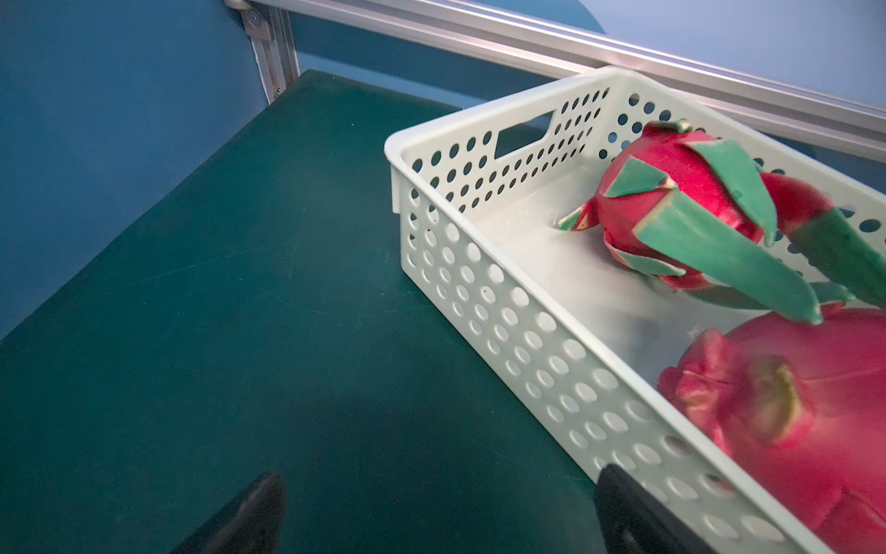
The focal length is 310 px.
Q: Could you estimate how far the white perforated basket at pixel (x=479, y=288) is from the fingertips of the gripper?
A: around 7.6 centimeters
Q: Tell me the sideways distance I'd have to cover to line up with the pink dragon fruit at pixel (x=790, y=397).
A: right by 13.7 centimeters
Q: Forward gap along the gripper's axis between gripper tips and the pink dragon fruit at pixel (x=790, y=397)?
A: around 2.8 centimeters
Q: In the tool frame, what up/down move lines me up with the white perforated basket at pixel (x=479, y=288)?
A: up by 2.5 centimeters
